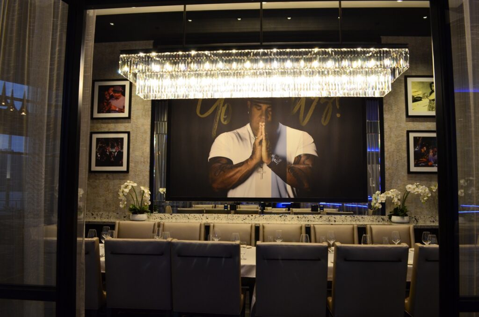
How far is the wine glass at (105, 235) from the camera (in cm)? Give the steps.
Opposite edges: (105, 225), (103, 243)
Actual size ≈ 17.4 cm
Apparent size = √((105 − 103)² + (243 − 225)²) = 18 px
Focal length ≈ 330 px
Distance = focal length × actual size ÷ apparent size = 330 × 17.4 ÷ 18 = 319.0 cm
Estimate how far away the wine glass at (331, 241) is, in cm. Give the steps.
Opposite edges: (330, 230), (332, 252)
Actual size ≈ 21.0 cm
Apparent size = √((332 − 330)² + (252 − 230)²) = 22 px
Distance = focal length × actual size ÷ apparent size = 330 × 21.0 ÷ 22 = 315.0 cm
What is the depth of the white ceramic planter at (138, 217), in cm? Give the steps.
Opposite edges: (129, 217), (147, 217)
Actual size ≈ 25.9 cm
Apparent size = 147 − 129 = 18 px
Distance = focal length × actual size ÷ apparent size = 330 × 25.9 ÷ 18 = 474.8 cm
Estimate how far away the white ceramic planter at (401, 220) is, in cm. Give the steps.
Opposite edges: (390, 219), (409, 220)
Actual size ≈ 26.1 cm
Apparent size = √((409 − 390)² + (220 − 219)²) = 19 px
Distance = focal length × actual size ÷ apparent size = 330 × 26.1 ÷ 19 = 453.3 cm
